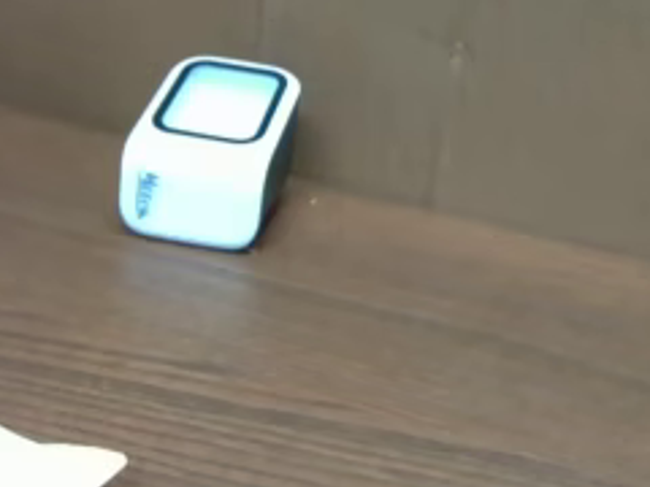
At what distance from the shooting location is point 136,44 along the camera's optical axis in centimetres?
71.0

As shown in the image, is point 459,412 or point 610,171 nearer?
point 459,412

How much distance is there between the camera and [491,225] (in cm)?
63.5

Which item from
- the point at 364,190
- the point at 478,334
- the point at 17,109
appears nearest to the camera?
the point at 478,334

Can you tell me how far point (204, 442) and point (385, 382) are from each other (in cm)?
9.9

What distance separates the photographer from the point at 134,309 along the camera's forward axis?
49.3cm

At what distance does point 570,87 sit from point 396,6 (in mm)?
133

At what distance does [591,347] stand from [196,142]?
269 millimetres

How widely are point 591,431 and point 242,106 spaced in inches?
11.98

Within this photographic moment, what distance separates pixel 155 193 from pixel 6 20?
0.958 feet

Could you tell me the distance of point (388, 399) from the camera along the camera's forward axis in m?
0.43

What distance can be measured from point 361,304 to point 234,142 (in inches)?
5.12

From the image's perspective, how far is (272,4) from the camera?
0.65m

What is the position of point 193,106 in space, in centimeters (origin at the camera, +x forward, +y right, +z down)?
(58.0, -8.2, -8.8)

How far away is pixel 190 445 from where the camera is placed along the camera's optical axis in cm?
39.6

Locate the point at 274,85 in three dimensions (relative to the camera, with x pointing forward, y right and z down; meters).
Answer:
(0.601, -0.031, -0.107)

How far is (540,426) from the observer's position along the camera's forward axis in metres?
0.42

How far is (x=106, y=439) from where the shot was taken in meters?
0.40

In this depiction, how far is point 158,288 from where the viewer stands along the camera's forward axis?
516 mm

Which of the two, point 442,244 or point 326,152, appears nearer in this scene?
point 442,244

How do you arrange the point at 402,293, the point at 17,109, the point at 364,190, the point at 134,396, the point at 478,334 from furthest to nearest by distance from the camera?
the point at 17,109 → the point at 364,190 → the point at 402,293 → the point at 478,334 → the point at 134,396

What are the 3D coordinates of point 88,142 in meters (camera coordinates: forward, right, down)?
(0.716, -0.181, -0.079)
